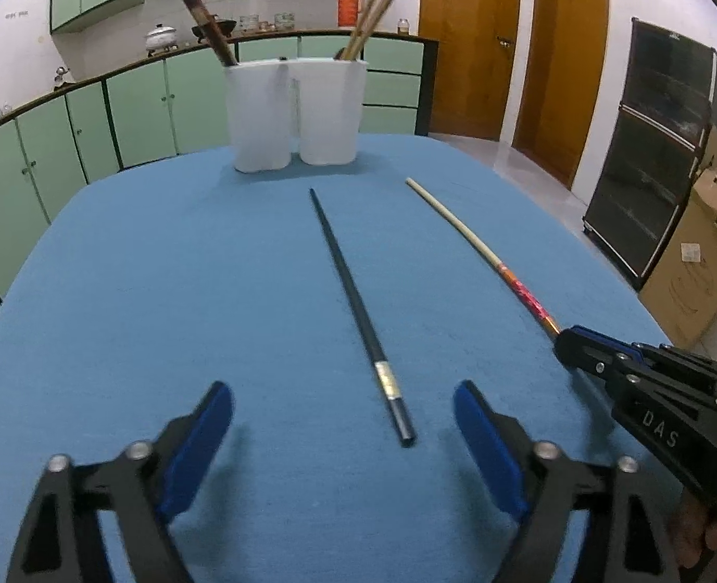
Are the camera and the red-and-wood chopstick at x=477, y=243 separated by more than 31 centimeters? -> Nope.
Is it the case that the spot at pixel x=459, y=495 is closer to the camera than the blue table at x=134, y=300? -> Yep.
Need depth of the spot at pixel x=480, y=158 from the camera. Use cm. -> 203
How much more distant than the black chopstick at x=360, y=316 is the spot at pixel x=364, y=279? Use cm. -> 3
